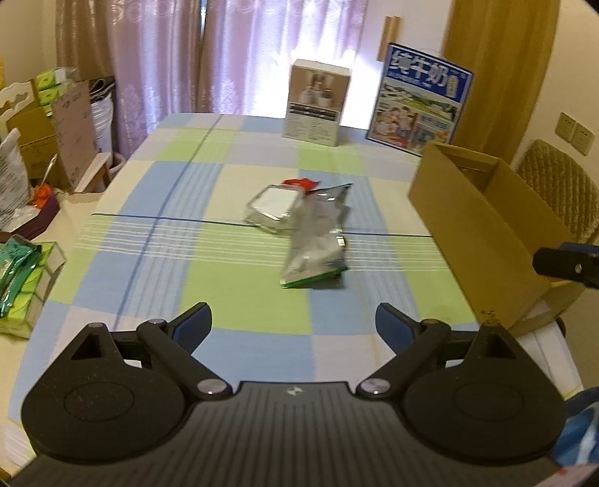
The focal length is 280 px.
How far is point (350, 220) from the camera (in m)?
0.447
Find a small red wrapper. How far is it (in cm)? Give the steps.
Location: (301, 183)
Edge pixels: (285, 179), (315, 187)
Span in pixels = √((315 − 285)² + (187 − 179)²) = 31 px
True span ≈ 5.2 cm
Depth = focal length × true span ÷ span in pixels = 280 × 5.2 ÷ 31 = 47.0 cm
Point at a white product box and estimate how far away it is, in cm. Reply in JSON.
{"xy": [316, 101], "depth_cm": 56.6}
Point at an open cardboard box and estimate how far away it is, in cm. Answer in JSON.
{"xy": [483, 221], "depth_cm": 31.6}
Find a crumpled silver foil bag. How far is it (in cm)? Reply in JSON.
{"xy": [316, 247], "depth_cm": 32.8}
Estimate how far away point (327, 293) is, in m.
0.336
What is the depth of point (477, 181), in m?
0.507
